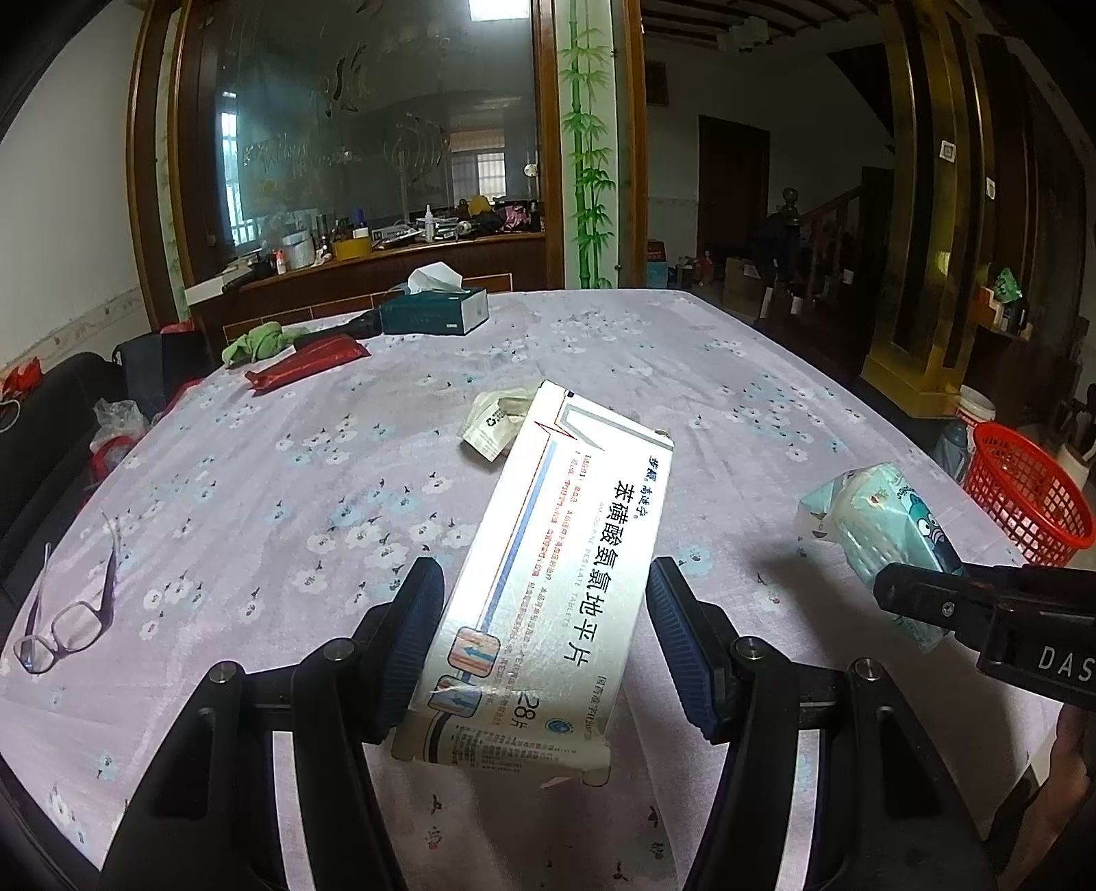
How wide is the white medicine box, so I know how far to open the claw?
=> Around 0.050 m
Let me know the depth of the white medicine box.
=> Around 0.109 m
